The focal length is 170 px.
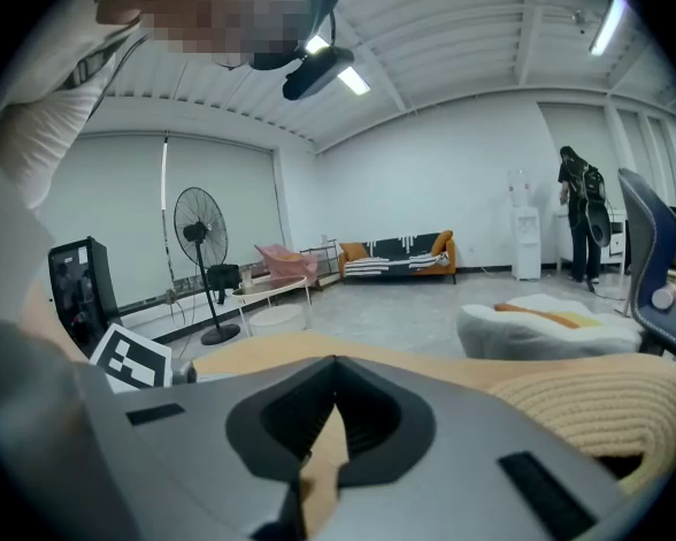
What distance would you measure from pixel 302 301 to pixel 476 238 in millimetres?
2682

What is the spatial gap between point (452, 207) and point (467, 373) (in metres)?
2.764

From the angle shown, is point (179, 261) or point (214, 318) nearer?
point (214, 318)

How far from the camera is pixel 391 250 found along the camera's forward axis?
9.381ft

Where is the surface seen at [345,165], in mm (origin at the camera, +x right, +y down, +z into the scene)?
(144, -2084, 3103)

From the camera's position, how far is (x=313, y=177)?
10.700ft

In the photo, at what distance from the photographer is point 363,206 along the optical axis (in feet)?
10.118

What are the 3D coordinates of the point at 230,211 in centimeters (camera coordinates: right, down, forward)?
(-157.6, -86.8, 222.6)

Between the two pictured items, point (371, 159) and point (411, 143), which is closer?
point (411, 143)

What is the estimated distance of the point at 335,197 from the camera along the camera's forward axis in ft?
11.111

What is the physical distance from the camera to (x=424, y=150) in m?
2.256

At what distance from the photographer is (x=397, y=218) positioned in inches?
109.54

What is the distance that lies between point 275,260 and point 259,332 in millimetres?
1104

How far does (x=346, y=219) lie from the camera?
3.336 meters

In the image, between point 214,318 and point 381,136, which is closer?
point 214,318

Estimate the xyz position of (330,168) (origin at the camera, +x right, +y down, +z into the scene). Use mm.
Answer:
(-160, -2135, 3309)

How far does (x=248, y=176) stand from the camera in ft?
7.925

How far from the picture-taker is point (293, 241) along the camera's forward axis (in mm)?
2901

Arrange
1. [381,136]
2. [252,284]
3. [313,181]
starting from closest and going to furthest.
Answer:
[252,284] → [381,136] → [313,181]

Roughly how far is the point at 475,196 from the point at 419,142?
1245 mm

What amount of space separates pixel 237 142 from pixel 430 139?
307.7cm

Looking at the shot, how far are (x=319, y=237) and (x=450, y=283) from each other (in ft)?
7.960

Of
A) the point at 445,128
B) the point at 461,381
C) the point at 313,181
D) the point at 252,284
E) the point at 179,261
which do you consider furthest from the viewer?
the point at 313,181
